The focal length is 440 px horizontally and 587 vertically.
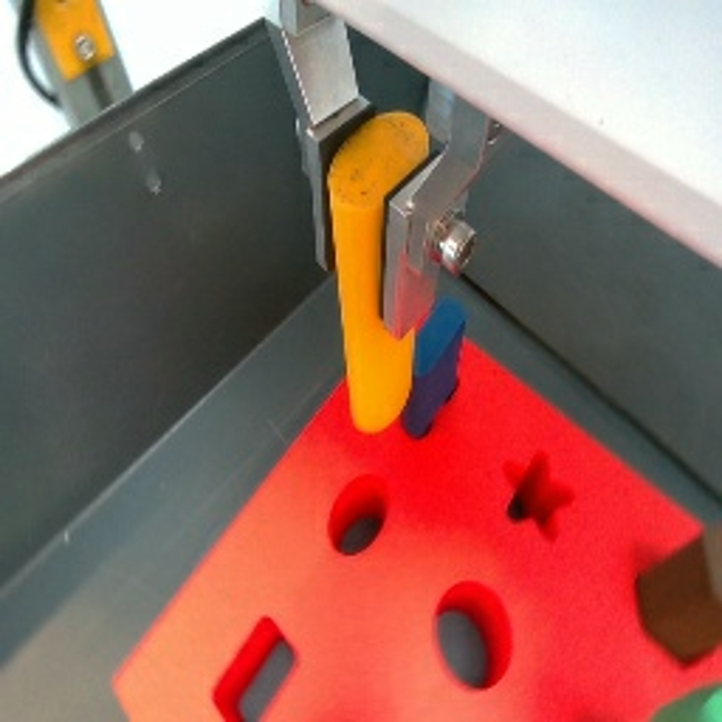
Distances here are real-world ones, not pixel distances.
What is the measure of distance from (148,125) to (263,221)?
0.288 ft

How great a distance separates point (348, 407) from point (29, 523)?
0.20m

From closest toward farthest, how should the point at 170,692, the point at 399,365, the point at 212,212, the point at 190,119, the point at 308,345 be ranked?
the point at 399,365 → the point at 170,692 → the point at 190,119 → the point at 212,212 → the point at 308,345

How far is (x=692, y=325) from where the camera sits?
10.83 inches

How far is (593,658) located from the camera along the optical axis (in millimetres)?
198

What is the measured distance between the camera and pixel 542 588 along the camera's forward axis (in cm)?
21.2

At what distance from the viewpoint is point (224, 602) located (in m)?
0.21

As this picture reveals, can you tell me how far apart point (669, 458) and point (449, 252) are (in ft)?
0.88

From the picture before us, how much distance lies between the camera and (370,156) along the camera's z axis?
0.410 ft

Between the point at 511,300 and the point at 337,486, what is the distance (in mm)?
188

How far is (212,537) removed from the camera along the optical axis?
0.912ft

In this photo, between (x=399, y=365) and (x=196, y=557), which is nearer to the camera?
(x=399, y=365)

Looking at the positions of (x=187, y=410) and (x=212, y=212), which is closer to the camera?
(x=212, y=212)

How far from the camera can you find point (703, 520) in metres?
0.27

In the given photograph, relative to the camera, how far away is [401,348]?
16.6 centimetres

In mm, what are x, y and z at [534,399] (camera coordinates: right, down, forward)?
(107, 17, 258)

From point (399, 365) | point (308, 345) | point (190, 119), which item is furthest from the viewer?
point (308, 345)

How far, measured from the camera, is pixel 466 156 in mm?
106

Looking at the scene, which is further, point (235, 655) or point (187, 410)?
point (187, 410)

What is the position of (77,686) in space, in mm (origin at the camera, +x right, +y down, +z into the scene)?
(-154, 137, 243)

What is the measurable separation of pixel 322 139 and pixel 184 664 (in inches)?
7.28

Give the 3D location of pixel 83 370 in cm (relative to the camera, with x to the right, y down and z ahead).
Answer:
(-16.1, 0.4, 26.1)

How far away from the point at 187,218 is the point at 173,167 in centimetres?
2.5
